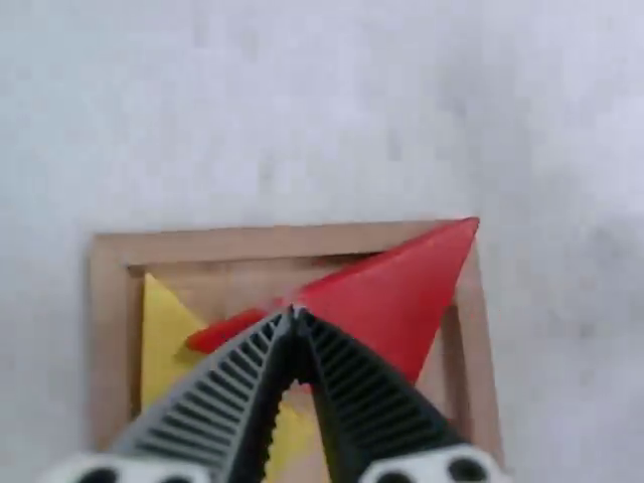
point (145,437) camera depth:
8.1 centimeters.
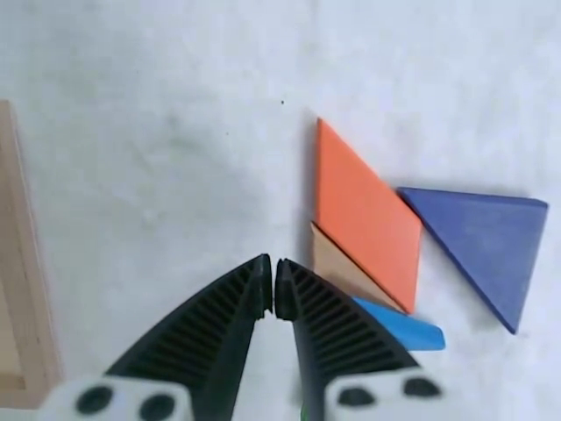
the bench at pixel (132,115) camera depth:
13.0 centimeters.
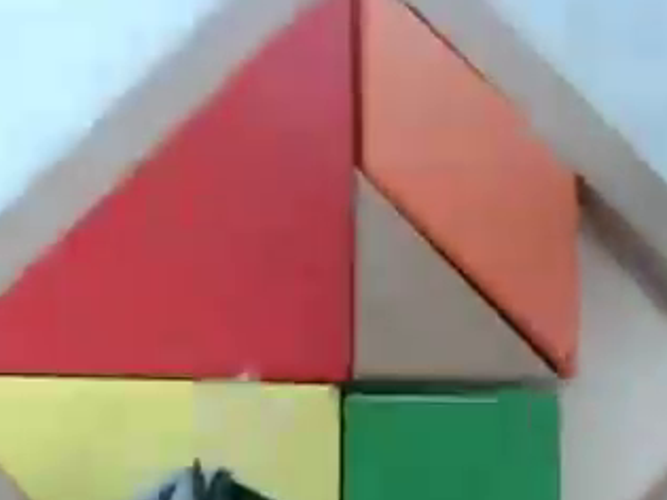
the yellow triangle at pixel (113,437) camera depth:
14.6 centimeters.
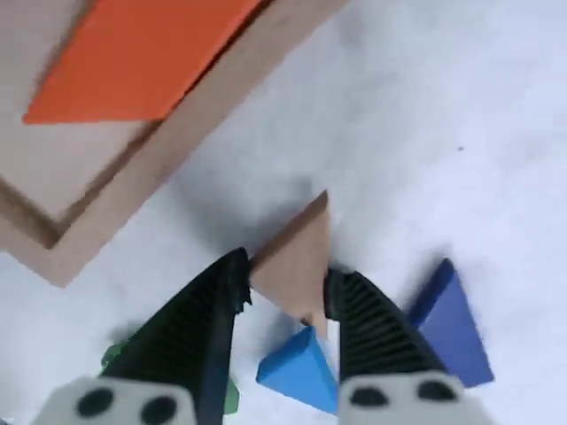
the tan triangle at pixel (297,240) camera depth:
10.4 centimeters.
